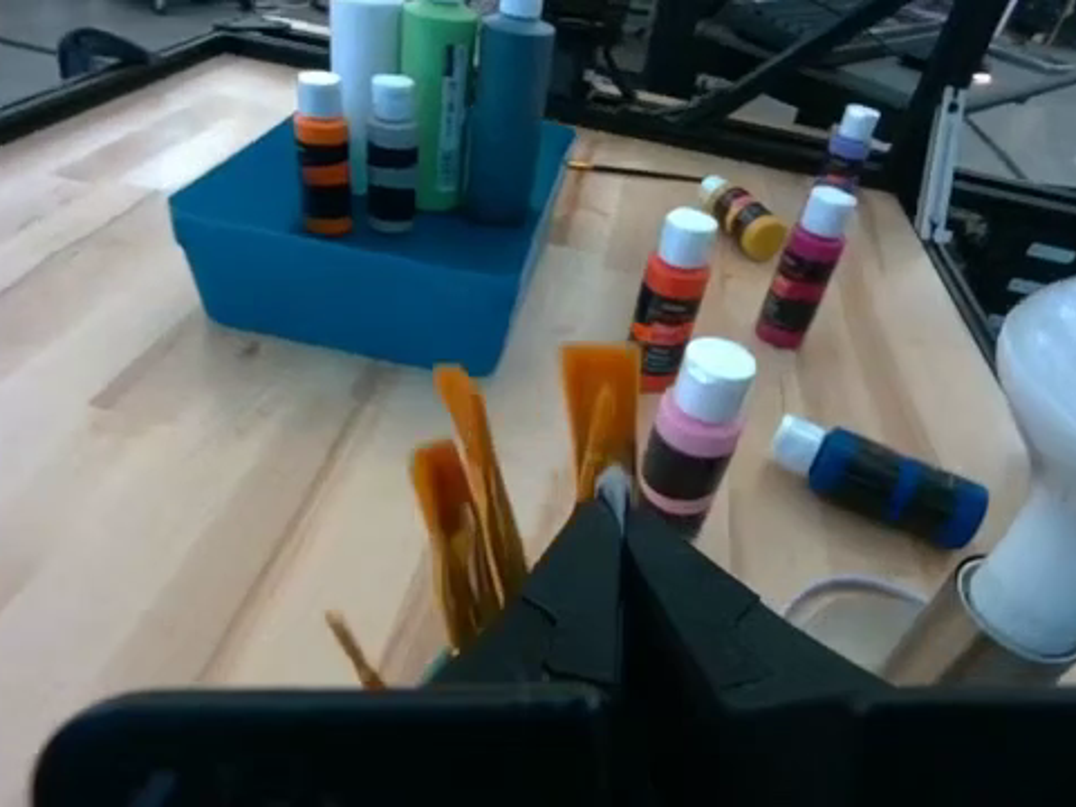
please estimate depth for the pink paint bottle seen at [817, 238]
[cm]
42.8 cm.
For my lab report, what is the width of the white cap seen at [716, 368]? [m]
0.024 m.
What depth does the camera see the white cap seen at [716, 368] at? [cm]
26.2 cm.
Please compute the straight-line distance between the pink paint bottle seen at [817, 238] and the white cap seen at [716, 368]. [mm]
211 mm.
